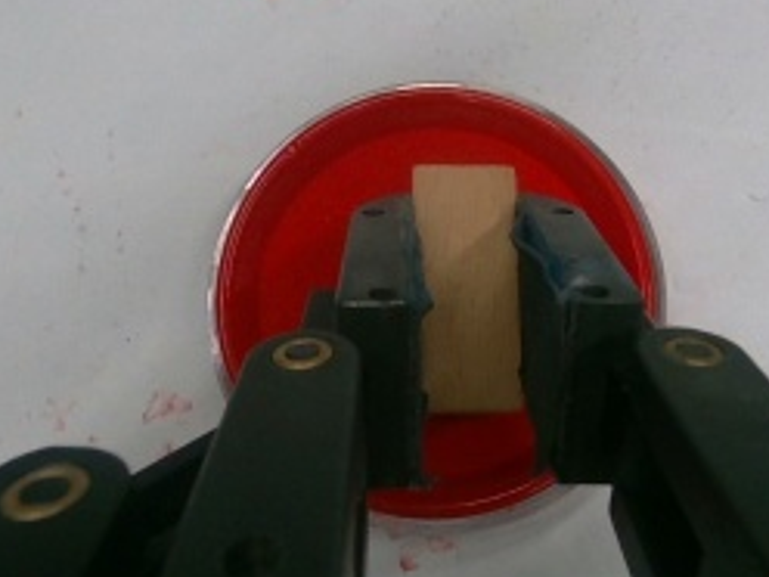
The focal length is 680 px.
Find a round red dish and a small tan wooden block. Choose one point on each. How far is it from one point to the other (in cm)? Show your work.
Round red dish: at (410, 125), depth: about 12.3 cm
Small tan wooden block: at (466, 196), depth: about 10.6 cm
Gap in the image plane: about 1.8 cm
Depth gap = 12.3 - 10.6 = 1.7 cm
Straight-line distance = sqrt(gap in the image plane^2 + depth gap^2) = sqrt(1.8^2 + 1.7^2) = 2.5 cm
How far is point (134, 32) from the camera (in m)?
0.14
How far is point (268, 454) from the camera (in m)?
0.06
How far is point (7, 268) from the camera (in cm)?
13.5
